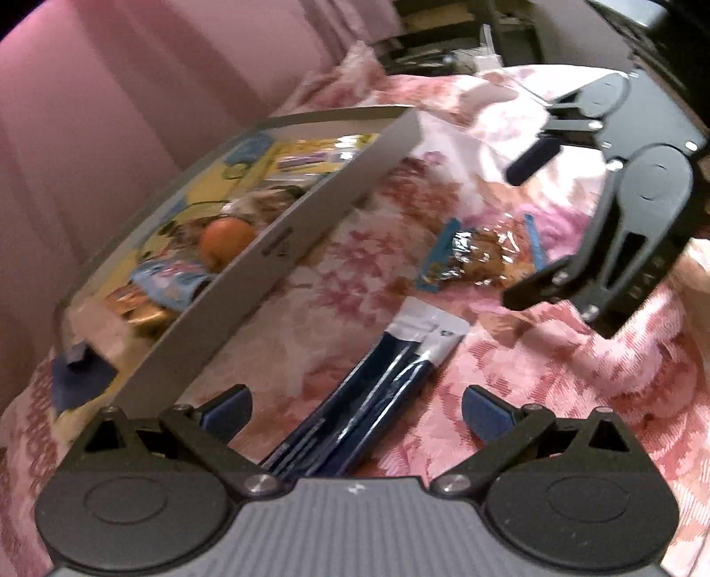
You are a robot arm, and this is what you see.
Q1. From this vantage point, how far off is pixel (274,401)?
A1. Around 17.0 cm.

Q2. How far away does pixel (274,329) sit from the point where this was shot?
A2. Around 18.8 cm.

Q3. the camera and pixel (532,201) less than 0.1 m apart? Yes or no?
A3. No.

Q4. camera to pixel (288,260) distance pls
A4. Around 19.7 cm.

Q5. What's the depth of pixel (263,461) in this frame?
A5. Around 14.9 cm.

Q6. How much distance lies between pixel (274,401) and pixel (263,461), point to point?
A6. Around 3.4 cm.

